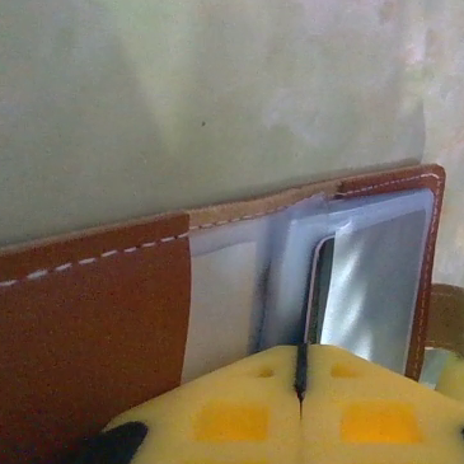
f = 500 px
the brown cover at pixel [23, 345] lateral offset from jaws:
3.0 centimetres left
